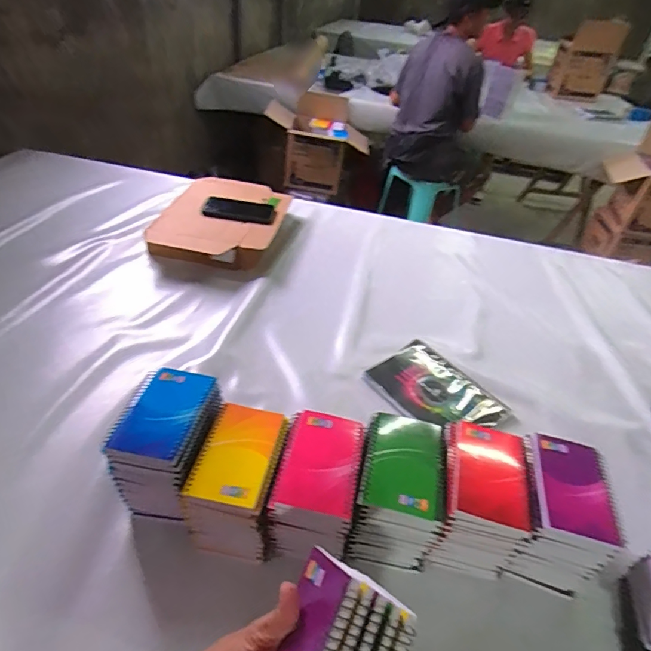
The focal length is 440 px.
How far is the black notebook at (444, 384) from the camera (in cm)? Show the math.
Edges: (397, 352), (493, 426)
Real span ~ 21.7 cm
Span in pixels = sqrt((493 - 397)**2 + (426 - 352)**2) = 121 px
Depth = focal length * real span / span in pixels = 440 * 21.7 / 121 = 78.9 cm
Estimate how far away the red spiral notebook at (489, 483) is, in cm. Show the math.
Edges: (487, 427), (488, 521)
Real span ~ 11.4 cm
Span in pixels = sqrt((488 - 487)**2 + (521 - 427)**2) = 94 px
Depth = focal length * real span / span in pixels = 440 * 11.4 / 94 = 53.4 cm
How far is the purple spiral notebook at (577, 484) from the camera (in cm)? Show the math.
Edges: (534, 434), (621, 547)
Real span ~ 16.9 cm
Span in pixels = sqrt((621 - 534)**2 + (547 - 434)**2) = 143 px
Depth = focal length * real span / span in pixels = 440 * 16.9 / 143 = 52.0 cm
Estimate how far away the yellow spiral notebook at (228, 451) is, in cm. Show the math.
Edges: (253, 408), (219, 504)
Real span ~ 11.9 cm
Span in pixels = sqrt((253 - 219)**2 + (504 - 408)**2) = 102 px
Depth = focal length * real span / span in pixels = 440 * 11.9 / 102 = 51.3 cm
